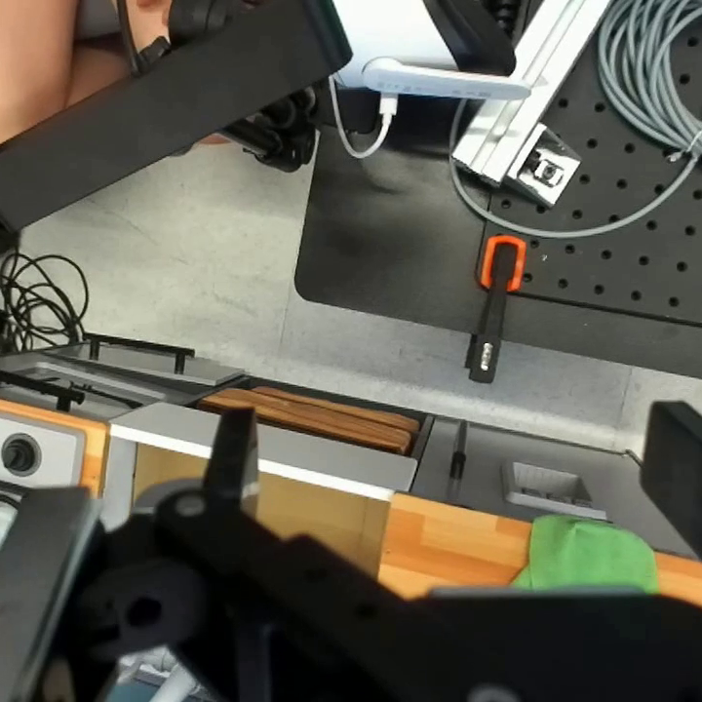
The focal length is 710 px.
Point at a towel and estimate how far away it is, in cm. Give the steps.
Location: (582, 562)
Edge pixels: (527, 553), (654, 554)
Size in pixels = sqrt((654 - 527)^2 + (554 - 553)^2) = 127 px
Physical size ≈ 11.9 cm
Distance from the camera = focal length * physical size / size in pixels = 710 * 11.9 / 127 = 66.5 cm
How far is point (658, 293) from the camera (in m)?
0.517
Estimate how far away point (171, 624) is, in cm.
10.5
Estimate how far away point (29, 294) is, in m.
1.505
